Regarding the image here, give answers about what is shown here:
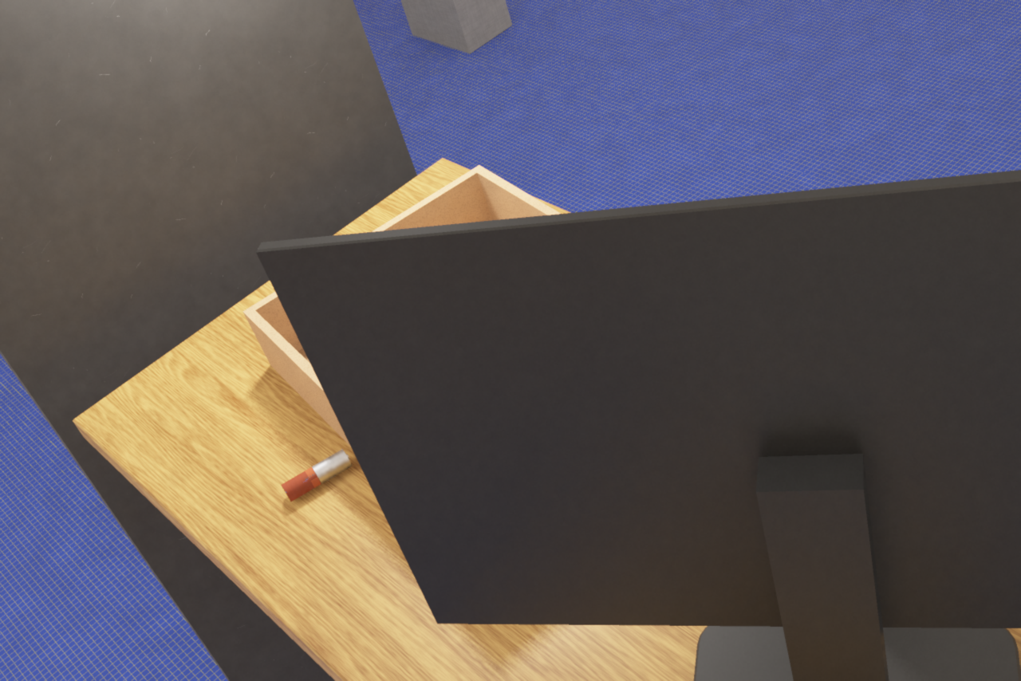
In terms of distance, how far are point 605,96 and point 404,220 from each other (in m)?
1.927

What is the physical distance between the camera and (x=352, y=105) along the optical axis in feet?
5.115

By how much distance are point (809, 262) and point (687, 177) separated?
7.437 ft

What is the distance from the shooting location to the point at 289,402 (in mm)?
1278

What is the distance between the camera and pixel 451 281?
25.50 inches

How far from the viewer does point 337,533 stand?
112.4cm

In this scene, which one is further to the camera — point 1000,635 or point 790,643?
point 1000,635

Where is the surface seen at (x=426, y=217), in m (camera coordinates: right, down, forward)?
(-0.089, -0.131, 1.353)

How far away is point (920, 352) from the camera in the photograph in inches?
24.47

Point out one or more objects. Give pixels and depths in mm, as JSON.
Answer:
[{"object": "battery", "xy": [317, 475], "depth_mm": 1165}]

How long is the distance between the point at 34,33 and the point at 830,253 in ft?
3.167

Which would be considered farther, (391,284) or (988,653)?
(988,653)

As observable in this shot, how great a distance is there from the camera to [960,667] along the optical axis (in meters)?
0.866

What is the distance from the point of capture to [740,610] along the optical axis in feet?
2.595

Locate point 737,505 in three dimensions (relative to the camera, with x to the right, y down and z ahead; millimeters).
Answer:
(129, 94, 724)

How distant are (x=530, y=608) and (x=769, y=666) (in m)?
0.194

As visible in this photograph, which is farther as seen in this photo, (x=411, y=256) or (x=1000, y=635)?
(x=1000, y=635)

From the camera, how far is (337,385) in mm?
719
